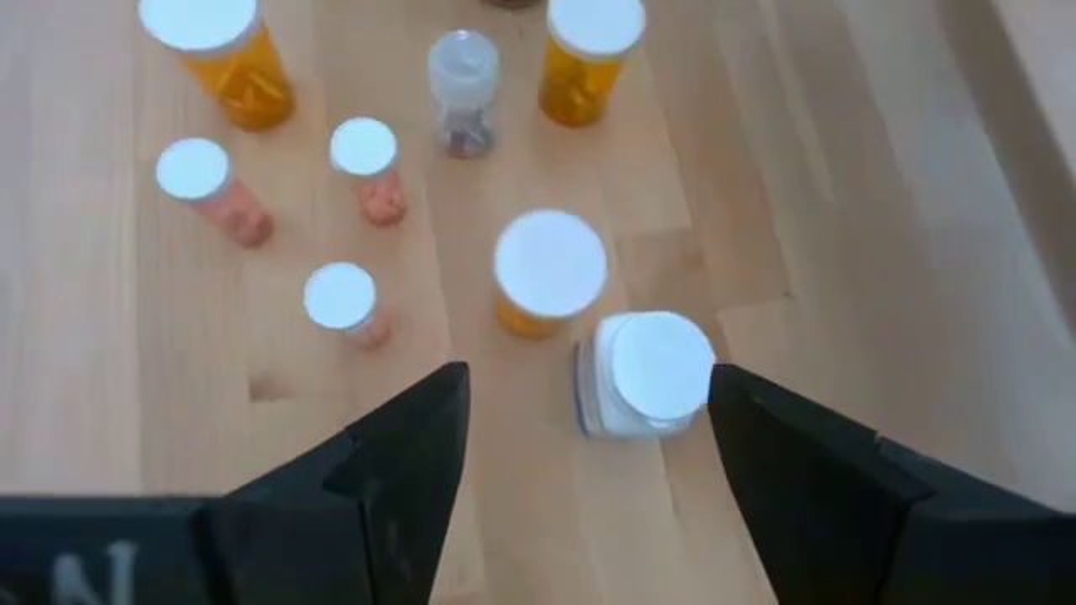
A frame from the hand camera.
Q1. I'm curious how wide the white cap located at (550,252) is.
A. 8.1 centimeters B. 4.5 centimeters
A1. B.

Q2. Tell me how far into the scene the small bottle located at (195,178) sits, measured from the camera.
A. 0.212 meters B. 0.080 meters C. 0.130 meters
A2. A.

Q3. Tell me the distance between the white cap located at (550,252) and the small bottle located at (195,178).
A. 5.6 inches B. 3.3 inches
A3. A.

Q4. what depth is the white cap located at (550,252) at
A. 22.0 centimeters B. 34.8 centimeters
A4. A.

